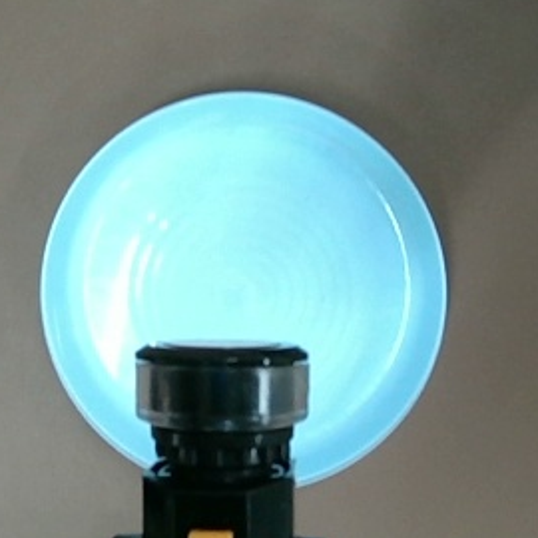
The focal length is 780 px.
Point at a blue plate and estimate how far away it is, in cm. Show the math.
Pixel: (248, 218)
Opposite edges: (43, 261), (445, 306)
Apparent span = sqrt((445 - 43)**2 + (306 - 261)**2) = 405 px
Real span ~ 18.5 cm
Depth = focal length * real span / apparent span = 780 * 18.5 / 405 = 35.6 cm
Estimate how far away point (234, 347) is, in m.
0.15
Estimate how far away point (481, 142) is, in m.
0.36
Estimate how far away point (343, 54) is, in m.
0.35
